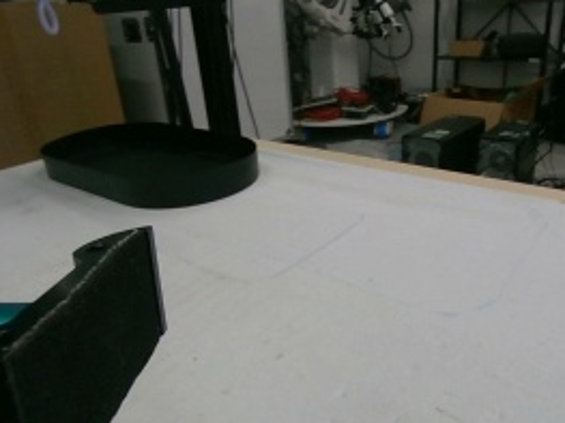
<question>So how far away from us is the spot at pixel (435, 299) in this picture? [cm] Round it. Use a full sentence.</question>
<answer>In camera coordinates, the spot at pixel (435, 299) has a depth of 27 cm.</answer>
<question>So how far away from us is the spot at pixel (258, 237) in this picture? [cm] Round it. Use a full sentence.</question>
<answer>In camera coordinates, the spot at pixel (258, 237) has a depth of 37 cm.</answer>
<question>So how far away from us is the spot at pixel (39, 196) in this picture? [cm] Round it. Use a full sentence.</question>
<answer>In camera coordinates, the spot at pixel (39, 196) has a depth of 52 cm.</answer>
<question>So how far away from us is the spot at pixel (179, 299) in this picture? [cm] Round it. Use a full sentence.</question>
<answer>In camera coordinates, the spot at pixel (179, 299) has a depth of 30 cm.</answer>
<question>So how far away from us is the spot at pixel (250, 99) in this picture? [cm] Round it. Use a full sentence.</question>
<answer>In camera coordinates, the spot at pixel (250, 99) has a depth of 240 cm.</answer>
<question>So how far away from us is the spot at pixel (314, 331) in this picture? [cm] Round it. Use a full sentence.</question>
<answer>In camera coordinates, the spot at pixel (314, 331) has a depth of 26 cm.</answer>
